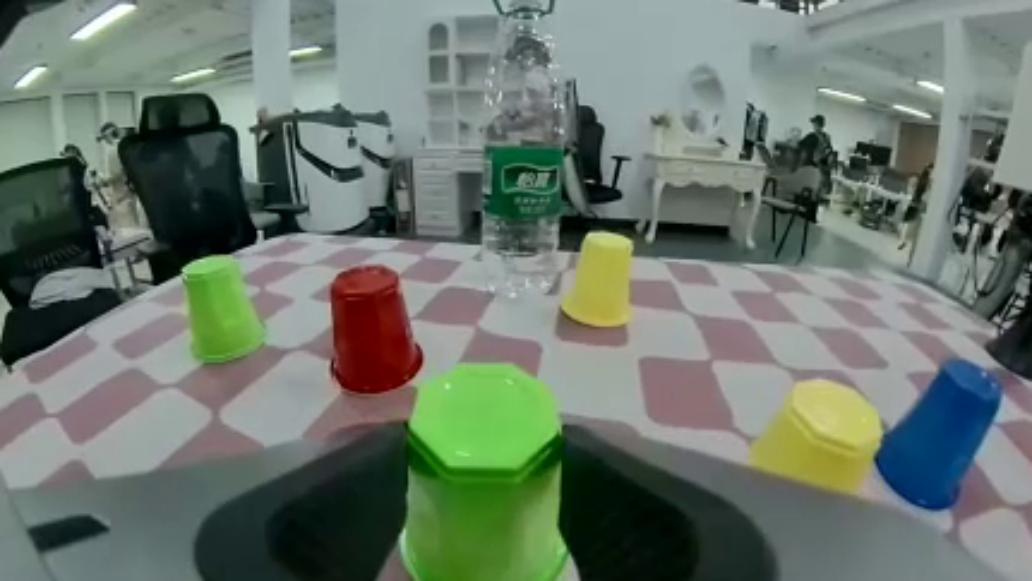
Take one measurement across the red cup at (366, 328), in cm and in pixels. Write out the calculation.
True span ≈ 5.6 cm
Edge pixels: (333, 330), (412, 327)
Span in pixels = √((412 - 333)² + (330 - 327)²) = 79 px
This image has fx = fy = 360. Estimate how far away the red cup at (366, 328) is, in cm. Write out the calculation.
Depth = focal length × true span / span in pixels = 360 × 5.6 / 79 = 25.5 cm
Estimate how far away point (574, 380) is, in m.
0.266
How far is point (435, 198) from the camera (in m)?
3.029
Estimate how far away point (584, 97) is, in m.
3.002
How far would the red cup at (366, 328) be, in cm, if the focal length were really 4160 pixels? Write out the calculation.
Depth = focal length × true span / span in pixels = 4160 × 5.6 / 79 = 294.9 cm
